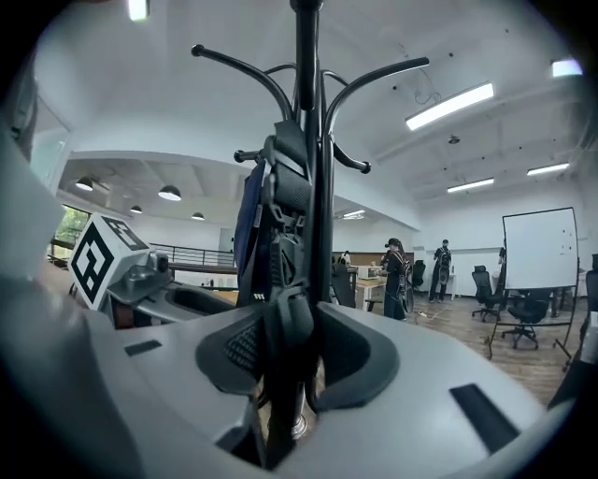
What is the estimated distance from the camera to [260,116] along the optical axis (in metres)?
1.68

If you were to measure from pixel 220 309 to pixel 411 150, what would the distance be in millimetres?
3765

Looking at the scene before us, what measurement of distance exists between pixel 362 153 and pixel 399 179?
1.50 meters

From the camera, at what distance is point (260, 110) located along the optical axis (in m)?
1.69

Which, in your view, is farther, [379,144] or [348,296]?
[379,144]

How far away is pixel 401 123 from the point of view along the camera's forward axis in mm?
1824

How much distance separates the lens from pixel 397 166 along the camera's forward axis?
2815mm

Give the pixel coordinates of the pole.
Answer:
(306, 112)

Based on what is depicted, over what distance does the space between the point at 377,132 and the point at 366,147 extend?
1.415ft

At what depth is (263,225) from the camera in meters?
0.10

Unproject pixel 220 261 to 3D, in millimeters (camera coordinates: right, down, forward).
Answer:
(-3563, 1163, 5872)

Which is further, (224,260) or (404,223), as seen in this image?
(224,260)

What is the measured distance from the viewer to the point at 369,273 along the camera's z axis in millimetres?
2604

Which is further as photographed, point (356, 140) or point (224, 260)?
point (224, 260)

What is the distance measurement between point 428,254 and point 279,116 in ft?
18.00

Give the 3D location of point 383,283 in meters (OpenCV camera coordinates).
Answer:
(1.698, 0.956, 2.542)

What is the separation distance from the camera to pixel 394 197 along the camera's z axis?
10.289 ft

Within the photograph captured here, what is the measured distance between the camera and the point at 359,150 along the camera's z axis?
8.575ft

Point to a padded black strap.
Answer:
[286,318]
